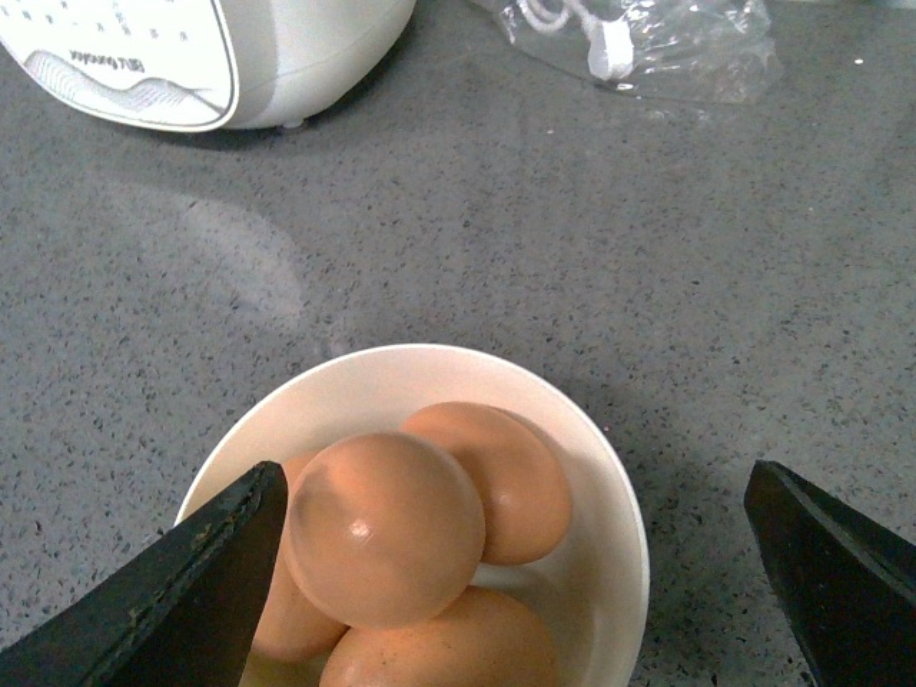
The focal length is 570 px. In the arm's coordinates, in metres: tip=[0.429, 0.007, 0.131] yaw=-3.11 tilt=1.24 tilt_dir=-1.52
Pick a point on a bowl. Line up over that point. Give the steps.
Bowl: at (369, 390)
Where the gripper would land: (501, 584)
Error right in the picture ≈ -0.038 m
Error up in the picture ≈ 0.055 m
Picture right, in the arm's axes = (cos(yaw), sin(yaw)) = (cos(-3.11), sin(-3.11)) = (-1.000, -0.032)
Picture up, in the arm's axes = (-sin(yaw), cos(yaw)) = (0.032, -1.000)
Move = error right × picture right + error up × picture up = -0.038 × (-1.000, -0.032) + 0.055 × (0.032, -1.000) = (0.040, -0.054) m
Goal = tip + move = (0.429, 0.007) + (0.040, -0.054) = (0.469, -0.047) m
Distance to move = √(0.040² + (-0.054)²) = 0.067 m
Lined up before moving (within 0.02 m)? 0.067 ≥ 0.02, so no
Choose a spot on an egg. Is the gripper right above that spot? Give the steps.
Egg: at (517, 473)
Where the gripper would land: (501, 584)
Error right in the picture ≈ 0.005 m
Error up in the picture ≈ 0.027 m
Picture right, in the arm's axes = (cos(yaw), sin(yaw)) = (cos(-3.11), sin(-3.11)) = (-1.000, -0.032)
Picture up, in the arm's axes = (-sin(yaw), cos(yaw)) = (0.032, -1.000)
Move = error right × picture right + error up × picture up = 0.005 × (-1.000, -0.032) + 0.027 × (0.032, -1.000) = (-0.004, -0.027) m
Goal = tip + move = (0.429, 0.007) + (-0.004, -0.027) = (0.425, -0.020) m
Distance to move = √((-0.004)² + (-0.027)²) = 0.027 m
Lined up (within 0.02 m)? 0.027 ≥ 0.02, so no
